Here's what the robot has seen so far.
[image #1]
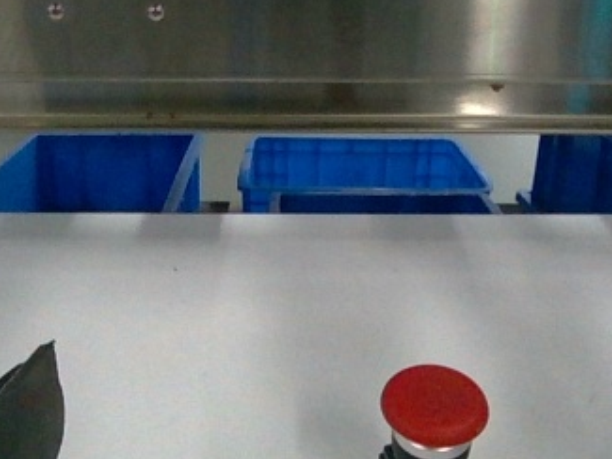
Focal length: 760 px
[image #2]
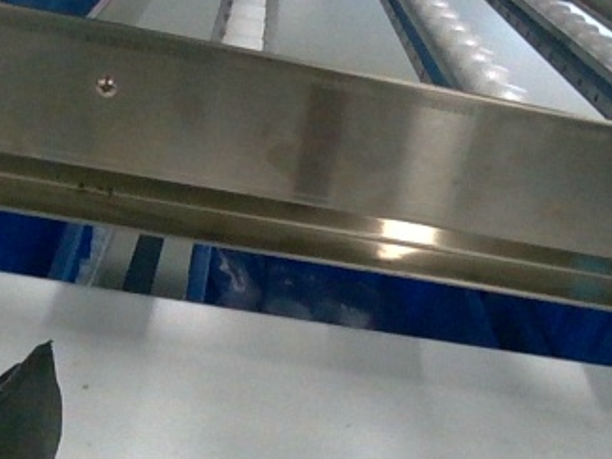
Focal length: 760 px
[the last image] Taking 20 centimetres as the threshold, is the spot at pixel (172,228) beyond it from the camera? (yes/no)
yes
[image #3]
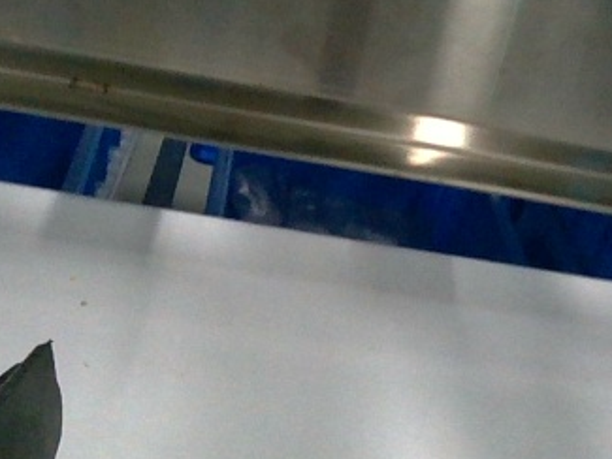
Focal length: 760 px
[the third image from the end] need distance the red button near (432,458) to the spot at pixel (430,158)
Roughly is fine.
Just about 127 centimetres.
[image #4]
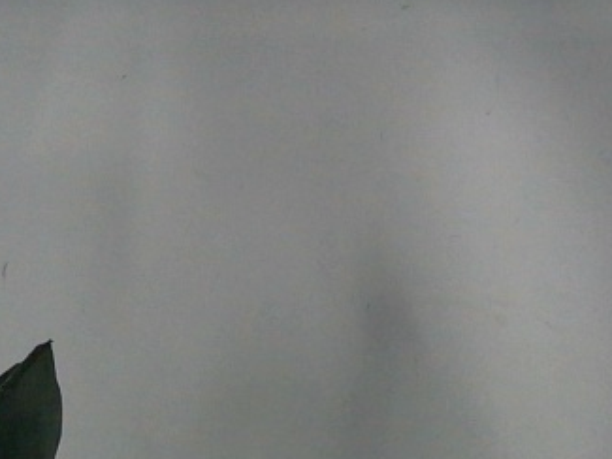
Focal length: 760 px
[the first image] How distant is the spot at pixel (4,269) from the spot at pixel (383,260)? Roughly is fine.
~24 centimetres
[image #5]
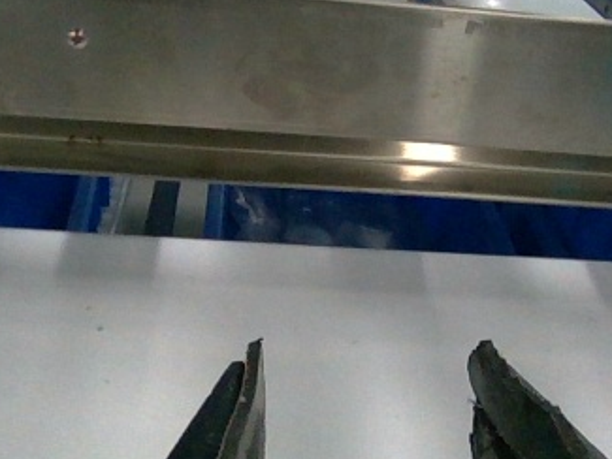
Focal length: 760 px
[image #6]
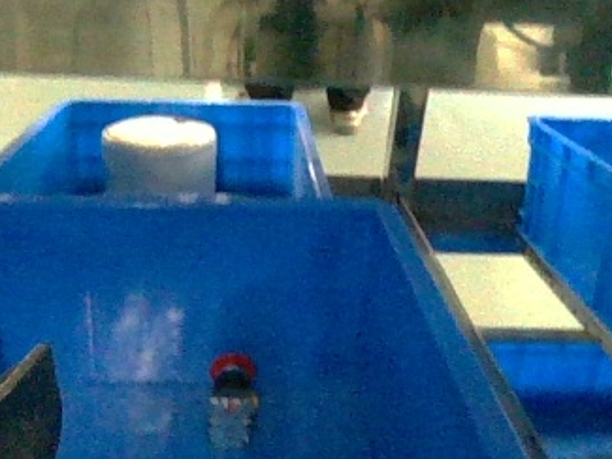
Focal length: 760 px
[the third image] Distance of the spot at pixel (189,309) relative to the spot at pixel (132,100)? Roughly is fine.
I'd say 10 centimetres.
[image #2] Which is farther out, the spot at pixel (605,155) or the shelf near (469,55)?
the shelf near (469,55)
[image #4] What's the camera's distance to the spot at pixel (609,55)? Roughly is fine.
Maybe 23 centimetres.
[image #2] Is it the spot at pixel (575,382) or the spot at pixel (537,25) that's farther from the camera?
My answer is the spot at pixel (537,25).
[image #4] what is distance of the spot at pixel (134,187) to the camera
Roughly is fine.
20 centimetres from the camera.
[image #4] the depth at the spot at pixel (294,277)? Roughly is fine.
I'd say 19 centimetres.
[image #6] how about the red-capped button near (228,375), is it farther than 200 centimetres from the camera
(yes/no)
no
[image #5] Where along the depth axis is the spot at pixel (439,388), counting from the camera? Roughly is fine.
Depth: 40 centimetres.
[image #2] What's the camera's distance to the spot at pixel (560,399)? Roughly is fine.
Maybe 45 centimetres.
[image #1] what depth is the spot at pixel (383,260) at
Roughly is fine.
Its depth is about 48 centimetres.
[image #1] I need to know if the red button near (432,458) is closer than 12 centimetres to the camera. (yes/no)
no
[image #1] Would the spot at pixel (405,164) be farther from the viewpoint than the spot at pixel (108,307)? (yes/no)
yes
